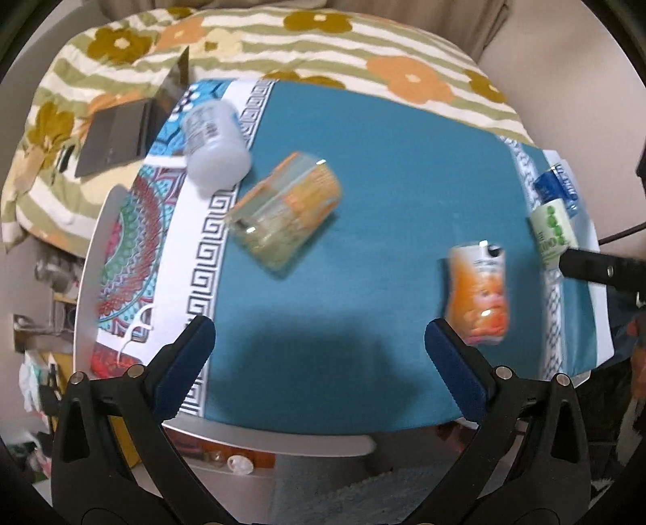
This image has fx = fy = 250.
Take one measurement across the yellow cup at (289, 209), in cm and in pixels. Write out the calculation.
Real size ≈ 5.6 cm
Edge pixels: (260, 181), (313, 232)
Apparent size = √((313 - 260)² + (232 - 181)²) = 74 px
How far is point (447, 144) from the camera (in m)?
0.29
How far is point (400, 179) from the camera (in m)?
0.26
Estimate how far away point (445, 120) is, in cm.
30.5
